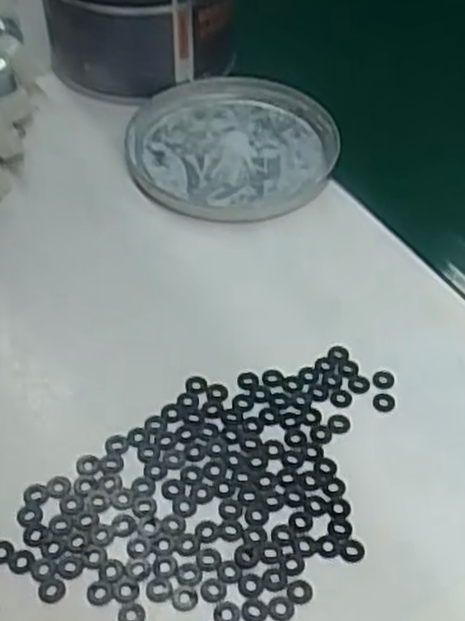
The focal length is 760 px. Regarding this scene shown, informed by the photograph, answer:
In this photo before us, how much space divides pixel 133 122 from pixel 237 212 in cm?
10.3

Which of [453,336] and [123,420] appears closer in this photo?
[123,420]

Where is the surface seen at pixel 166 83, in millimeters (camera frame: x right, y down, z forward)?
(-42, -144, 521)

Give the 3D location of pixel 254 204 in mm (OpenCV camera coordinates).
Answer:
(13, -61, 468)

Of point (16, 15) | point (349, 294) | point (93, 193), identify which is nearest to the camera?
point (349, 294)

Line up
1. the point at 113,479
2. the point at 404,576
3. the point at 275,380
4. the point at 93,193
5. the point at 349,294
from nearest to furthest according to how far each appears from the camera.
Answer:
the point at 404,576 → the point at 113,479 → the point at 275,380 → the point at 349,294 → the point at 93,193

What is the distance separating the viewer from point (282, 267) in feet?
1.396

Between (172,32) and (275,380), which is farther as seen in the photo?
(172,32)

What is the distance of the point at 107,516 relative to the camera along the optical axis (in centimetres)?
32.2

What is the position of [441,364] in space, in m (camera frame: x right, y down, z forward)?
(0.106, 0.028, 0.383)

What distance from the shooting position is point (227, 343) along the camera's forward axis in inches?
15.18

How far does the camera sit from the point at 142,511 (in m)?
0.324

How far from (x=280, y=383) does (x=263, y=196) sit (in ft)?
0.474

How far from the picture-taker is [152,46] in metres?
0.505

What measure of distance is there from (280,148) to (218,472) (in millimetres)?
249

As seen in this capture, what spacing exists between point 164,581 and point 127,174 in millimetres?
260

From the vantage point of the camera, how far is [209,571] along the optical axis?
30.5cm

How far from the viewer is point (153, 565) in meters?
0.306

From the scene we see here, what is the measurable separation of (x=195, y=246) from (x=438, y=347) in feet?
0.484

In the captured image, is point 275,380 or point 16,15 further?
point 16,15

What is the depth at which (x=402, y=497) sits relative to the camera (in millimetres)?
332

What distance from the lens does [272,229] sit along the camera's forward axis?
1.482 ft

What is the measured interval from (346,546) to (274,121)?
1.002 ft
